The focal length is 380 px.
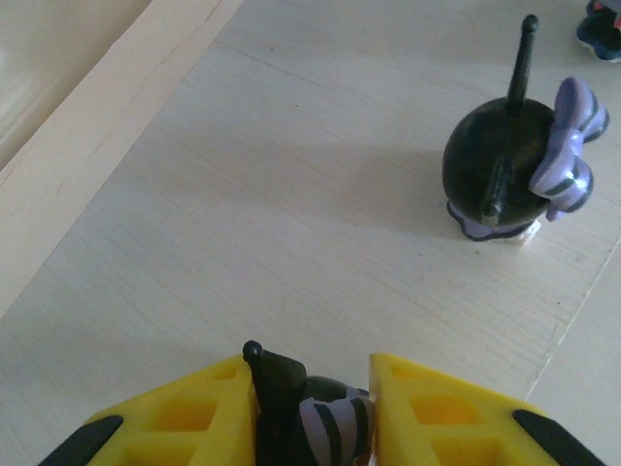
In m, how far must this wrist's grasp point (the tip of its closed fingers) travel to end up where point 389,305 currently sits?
0.050

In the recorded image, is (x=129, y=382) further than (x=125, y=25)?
No

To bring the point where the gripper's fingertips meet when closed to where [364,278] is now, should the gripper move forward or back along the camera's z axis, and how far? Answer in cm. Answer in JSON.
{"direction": "forward", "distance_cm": 4.7}

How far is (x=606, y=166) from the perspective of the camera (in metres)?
0.129

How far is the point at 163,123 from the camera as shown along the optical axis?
0.191 metres

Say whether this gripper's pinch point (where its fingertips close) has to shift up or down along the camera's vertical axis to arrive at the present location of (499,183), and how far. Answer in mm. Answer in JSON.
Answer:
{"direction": "up", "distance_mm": 46}

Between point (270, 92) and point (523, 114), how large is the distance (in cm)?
11.6

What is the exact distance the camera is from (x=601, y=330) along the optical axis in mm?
169

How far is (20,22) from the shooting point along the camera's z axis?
281 millimetres

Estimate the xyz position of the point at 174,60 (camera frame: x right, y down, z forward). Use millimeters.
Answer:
(-107, -135, 297)

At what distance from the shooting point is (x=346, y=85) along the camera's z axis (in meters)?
0.168

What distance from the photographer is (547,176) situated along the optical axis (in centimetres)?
8.4

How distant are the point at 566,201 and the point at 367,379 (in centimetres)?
8.1

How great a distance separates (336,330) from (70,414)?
4.65 inches

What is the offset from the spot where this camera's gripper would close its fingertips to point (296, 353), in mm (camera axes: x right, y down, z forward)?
(-7, 9, 45)

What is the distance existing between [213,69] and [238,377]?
16.4 cm

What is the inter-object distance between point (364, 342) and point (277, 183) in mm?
74

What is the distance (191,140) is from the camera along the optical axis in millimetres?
183

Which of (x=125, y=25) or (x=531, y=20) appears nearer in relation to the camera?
(x=531, y=20)

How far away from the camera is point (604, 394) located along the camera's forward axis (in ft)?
0.533

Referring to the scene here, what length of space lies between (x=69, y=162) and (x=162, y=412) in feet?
0.958

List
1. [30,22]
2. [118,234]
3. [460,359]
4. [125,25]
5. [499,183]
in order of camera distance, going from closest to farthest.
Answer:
[499,183], [460,359], [118,234], [30,22], [125,25]

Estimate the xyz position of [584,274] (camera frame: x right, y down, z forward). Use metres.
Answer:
(0.088, 0.013, 0.121)

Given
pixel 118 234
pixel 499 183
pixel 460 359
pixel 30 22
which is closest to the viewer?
pixel 499 183

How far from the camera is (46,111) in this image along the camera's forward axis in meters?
0.320

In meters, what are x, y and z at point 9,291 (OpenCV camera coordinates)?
(-0.217, 0.043, 0.271)

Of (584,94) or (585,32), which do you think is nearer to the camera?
(584,94)
